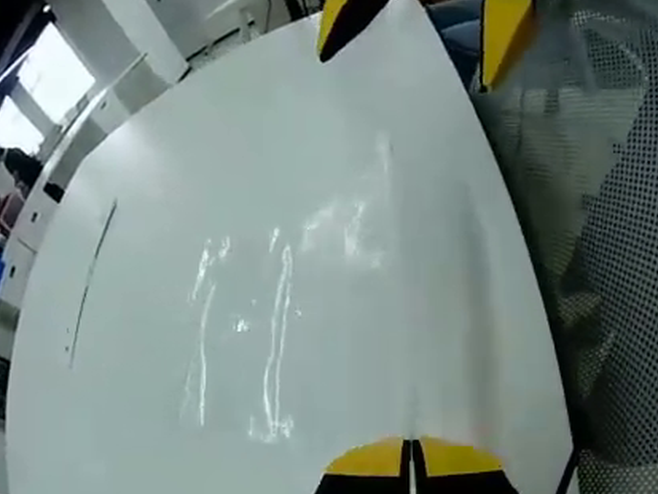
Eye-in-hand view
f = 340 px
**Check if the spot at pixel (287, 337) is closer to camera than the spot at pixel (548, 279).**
no

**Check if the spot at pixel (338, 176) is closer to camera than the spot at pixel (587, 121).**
no

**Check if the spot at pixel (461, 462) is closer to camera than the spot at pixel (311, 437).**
yes

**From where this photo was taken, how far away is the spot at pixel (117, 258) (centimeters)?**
Looks like 42.6 centimetres.

